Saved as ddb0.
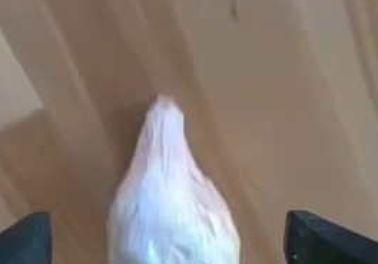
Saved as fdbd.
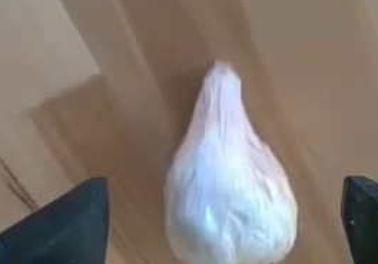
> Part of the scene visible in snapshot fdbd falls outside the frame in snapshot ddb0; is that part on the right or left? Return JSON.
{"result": "left"}
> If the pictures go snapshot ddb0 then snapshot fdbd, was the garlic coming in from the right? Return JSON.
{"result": "no"}
